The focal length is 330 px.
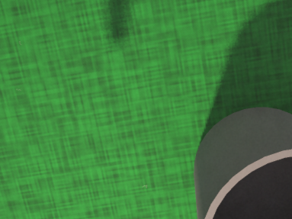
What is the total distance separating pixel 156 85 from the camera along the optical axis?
210 millimetres

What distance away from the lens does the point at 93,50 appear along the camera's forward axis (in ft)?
0.689

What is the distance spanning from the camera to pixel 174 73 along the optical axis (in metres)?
0.207

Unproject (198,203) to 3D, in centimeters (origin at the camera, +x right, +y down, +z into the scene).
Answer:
(2.6, 4.6, 15.9)

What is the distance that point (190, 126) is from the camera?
212 millimetres

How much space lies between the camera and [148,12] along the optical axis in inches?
7.94

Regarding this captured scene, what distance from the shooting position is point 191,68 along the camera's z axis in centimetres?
20.5

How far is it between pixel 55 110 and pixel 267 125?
0.133m

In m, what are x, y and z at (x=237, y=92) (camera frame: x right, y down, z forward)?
(0.058, -0.011, 0.205)

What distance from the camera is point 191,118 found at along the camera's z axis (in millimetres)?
211

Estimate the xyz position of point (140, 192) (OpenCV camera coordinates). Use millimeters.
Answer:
(-4, 56, 225)

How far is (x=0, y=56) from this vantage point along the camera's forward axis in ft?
0.712

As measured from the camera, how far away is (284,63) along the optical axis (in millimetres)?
198
